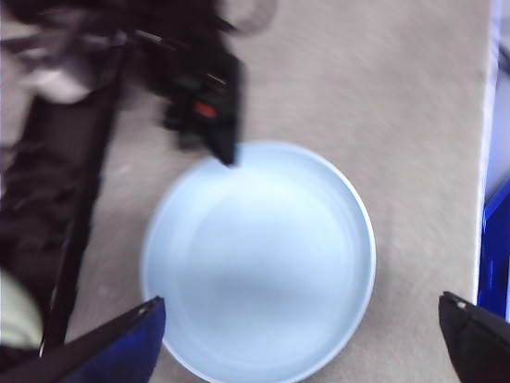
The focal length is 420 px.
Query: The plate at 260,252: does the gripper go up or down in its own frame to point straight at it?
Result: down
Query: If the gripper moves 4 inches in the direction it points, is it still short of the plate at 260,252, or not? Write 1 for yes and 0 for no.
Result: 1
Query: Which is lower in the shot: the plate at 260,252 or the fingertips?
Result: the fingertips
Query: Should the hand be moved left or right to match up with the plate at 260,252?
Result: left
